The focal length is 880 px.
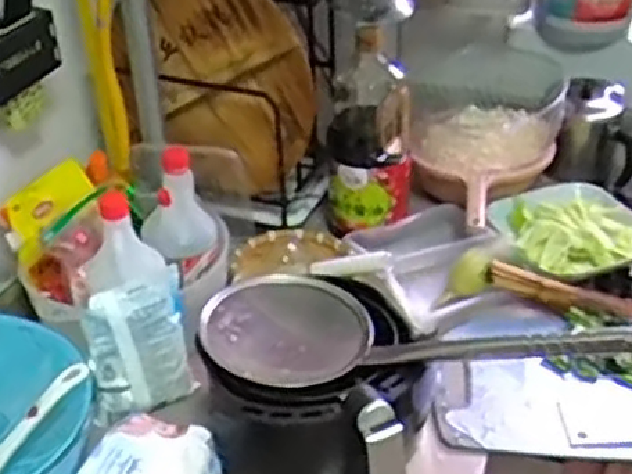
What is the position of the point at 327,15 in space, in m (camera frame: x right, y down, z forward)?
(0.016, -0.291, 1.153)

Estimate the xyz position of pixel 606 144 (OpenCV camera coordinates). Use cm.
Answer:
(41.9, -13.3, 126.1)

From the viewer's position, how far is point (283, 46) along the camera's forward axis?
3.484ft

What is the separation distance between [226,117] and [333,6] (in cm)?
20.2

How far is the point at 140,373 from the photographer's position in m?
0.917

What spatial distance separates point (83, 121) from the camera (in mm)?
1107

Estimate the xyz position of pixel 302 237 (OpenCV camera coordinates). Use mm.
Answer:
(-17, 1, 1150)

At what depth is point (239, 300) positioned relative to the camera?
918 millimetres

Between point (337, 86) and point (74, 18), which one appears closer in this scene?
point (74, 18)

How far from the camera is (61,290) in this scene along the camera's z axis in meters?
1.007

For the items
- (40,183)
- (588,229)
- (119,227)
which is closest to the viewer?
(119,227)

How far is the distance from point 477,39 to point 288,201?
41.2 cm

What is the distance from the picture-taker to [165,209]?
0.971 metres

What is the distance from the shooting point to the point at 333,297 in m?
0.935

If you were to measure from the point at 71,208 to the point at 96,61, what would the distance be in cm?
17.6

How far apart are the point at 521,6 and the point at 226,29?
508 mm

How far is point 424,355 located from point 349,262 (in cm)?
27.4

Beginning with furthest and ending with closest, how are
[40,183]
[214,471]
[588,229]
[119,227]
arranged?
[588,229] > [40,183] > [119,227] > [214,471]

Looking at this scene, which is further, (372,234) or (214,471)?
(372,234)

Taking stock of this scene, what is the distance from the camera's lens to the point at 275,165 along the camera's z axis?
1135 mm

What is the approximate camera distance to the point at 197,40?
1103mm

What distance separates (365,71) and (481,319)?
0.342 m
